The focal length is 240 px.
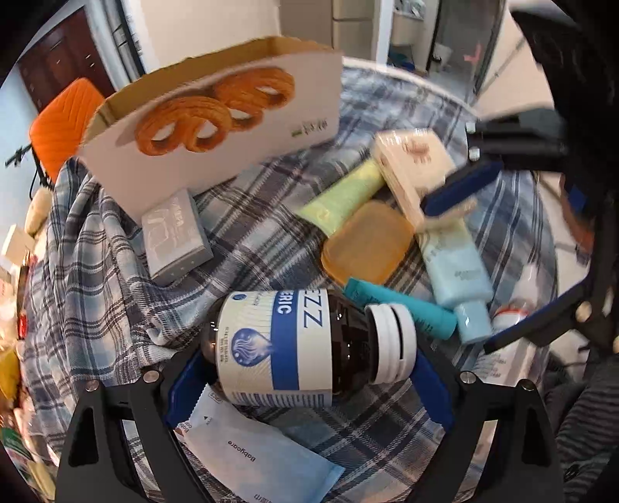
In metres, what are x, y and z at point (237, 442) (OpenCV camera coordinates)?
(-0.033, 0.083, 0.083)

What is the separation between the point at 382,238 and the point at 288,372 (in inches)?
3.93

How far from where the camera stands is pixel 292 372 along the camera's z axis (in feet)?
0.260

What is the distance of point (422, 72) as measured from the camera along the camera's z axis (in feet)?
6.611

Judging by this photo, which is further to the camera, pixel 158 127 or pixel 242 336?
pixel 158 127

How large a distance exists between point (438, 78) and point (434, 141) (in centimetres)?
323.6

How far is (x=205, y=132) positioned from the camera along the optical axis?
0.139 meters

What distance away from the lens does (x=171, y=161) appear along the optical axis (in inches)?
5.57

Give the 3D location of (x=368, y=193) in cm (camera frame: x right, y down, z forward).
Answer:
(4.2, -4.9, 16.3)

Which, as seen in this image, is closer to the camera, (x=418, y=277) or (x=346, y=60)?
(x=418, y=277)

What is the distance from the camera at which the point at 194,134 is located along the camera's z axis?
135 mm

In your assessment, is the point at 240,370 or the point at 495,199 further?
the point at 495,199

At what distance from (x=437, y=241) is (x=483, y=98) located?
2.057 m

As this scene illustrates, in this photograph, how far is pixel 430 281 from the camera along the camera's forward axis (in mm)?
144

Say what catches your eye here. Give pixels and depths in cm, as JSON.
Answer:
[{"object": "pale blue wipes pouch", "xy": [252, 452], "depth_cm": 8.1}, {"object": "dark brown bottle", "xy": [305, 344], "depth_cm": 8.2}, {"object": "open cardboard box", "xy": [217, 127], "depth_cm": 14.2}]

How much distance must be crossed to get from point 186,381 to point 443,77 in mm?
3614

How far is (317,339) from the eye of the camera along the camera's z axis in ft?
0.272

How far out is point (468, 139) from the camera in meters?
0.113
